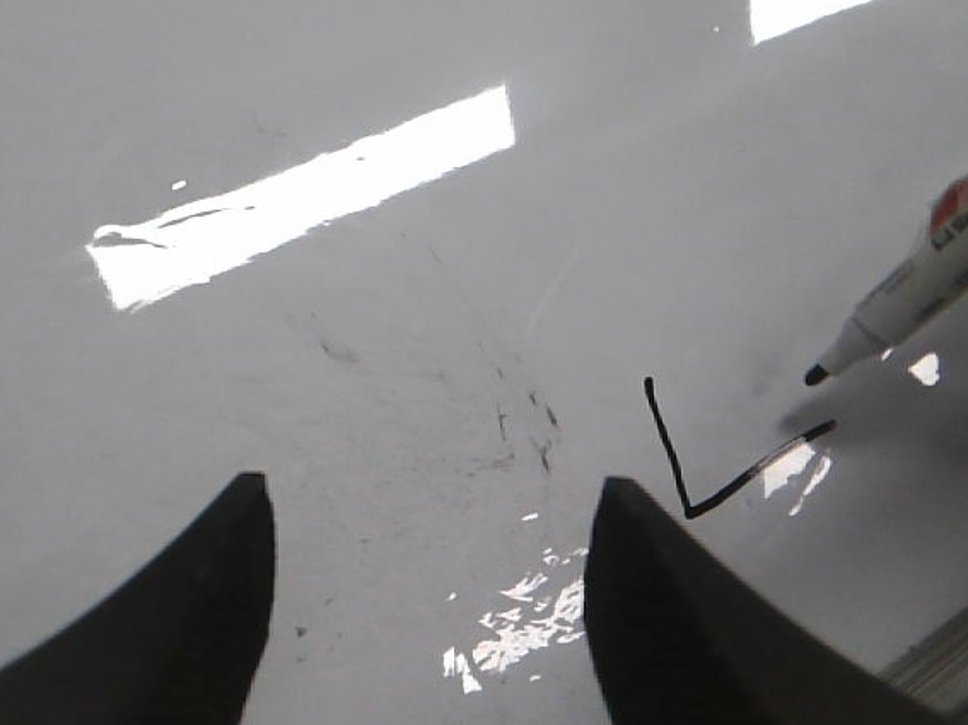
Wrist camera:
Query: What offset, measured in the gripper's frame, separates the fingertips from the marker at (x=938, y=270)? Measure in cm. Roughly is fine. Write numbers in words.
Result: Right: thirteen centimetres / up: zero centimetres / forward: eleven centimetres.
